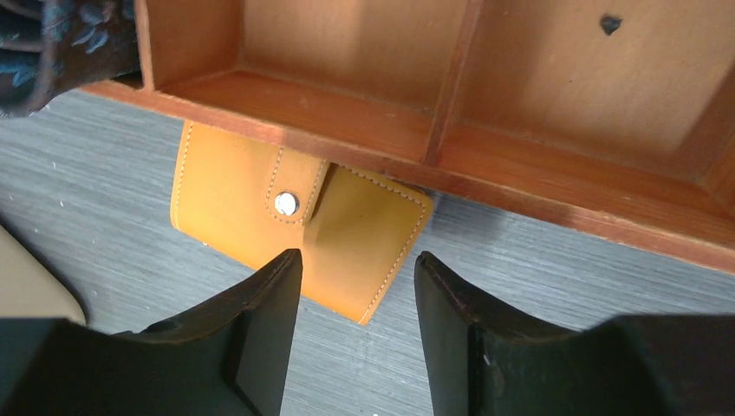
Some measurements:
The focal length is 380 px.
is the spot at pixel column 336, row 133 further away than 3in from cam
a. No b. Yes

b.

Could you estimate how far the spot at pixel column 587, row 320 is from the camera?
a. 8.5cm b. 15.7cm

b.

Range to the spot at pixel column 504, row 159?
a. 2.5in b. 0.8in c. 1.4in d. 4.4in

d.

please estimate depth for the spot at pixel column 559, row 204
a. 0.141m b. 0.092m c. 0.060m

b.

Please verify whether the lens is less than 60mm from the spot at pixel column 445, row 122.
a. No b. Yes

a.

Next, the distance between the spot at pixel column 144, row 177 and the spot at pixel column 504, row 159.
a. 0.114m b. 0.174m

b.

